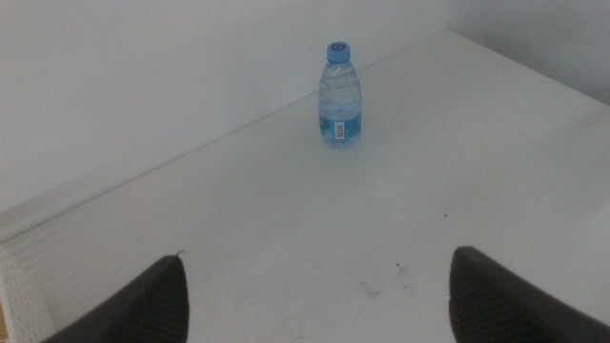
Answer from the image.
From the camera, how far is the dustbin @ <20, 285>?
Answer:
Its depth is about 47.0 cm.
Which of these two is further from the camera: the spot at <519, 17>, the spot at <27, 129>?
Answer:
Looks like the spot at <519, 17>.
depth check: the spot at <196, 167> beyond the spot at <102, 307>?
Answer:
yes
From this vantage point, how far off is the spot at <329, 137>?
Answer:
About 66.7 cm from the camera.
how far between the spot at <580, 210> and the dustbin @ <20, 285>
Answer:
They're about 67.3 cm apart.
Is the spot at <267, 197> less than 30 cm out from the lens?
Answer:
no
